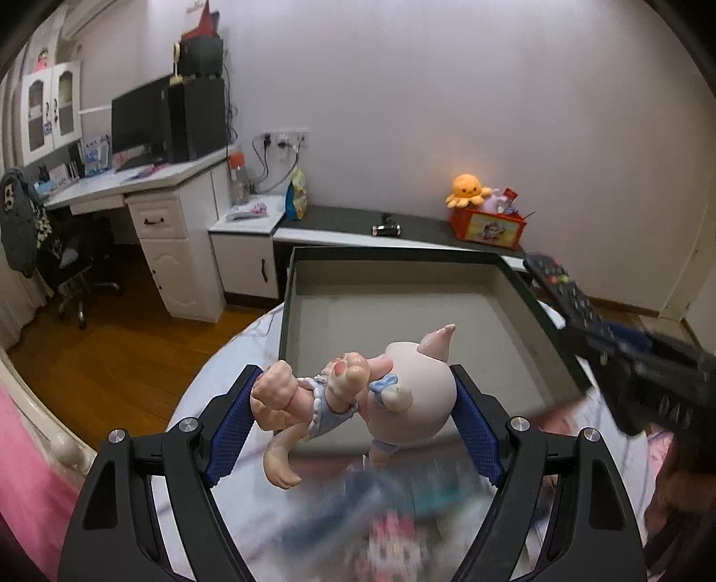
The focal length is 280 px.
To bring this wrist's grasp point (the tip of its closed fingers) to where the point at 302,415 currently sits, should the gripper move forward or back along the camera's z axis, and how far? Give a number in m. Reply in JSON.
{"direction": "back", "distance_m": 0.048}

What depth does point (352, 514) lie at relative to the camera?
0.128 meters

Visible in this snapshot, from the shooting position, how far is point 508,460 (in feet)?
0.183

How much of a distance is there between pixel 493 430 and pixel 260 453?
0.185 meters

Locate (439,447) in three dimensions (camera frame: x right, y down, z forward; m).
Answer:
(0.059, 0.102, 0.157)

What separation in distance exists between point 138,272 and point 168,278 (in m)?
0.746

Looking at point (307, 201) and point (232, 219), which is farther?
point (307, 201)

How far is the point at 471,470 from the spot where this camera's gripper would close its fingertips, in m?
0.123

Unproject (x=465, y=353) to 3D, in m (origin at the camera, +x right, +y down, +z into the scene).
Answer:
(0.124, 0.064, 0.276)

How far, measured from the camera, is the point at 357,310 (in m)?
0.319

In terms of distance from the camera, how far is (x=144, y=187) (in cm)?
76.4

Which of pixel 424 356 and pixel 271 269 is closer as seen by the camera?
pixel 424 356

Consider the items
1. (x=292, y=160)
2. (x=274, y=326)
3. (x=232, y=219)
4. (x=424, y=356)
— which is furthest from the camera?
(x=292, y=160)

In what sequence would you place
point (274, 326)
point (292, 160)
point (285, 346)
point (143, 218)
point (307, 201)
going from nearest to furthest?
point (285, 346)
point (274, 326)
point (143, 218)
point (292, 160)
point (307, 201)

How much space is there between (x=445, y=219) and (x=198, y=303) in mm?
1281

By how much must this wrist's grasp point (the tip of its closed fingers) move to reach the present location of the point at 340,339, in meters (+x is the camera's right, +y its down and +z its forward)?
(-0.010, 0.012, 0.153)

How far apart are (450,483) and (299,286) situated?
0.871ft

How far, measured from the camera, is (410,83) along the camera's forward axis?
0.929 meters

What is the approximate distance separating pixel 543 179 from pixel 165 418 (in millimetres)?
2056

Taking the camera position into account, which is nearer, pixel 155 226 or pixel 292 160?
pixel 155 226

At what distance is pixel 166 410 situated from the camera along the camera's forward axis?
831 millimetres

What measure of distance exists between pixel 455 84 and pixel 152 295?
1.925 metres

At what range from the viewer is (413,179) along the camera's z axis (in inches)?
48.02

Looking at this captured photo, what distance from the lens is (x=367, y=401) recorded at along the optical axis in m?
0.084

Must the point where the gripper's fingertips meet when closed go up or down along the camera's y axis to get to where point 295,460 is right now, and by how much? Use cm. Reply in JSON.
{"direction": "down", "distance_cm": 7.1}

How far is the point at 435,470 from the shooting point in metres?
0.145

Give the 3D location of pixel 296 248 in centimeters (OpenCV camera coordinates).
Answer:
(-6.3, -5.3, 31.3)
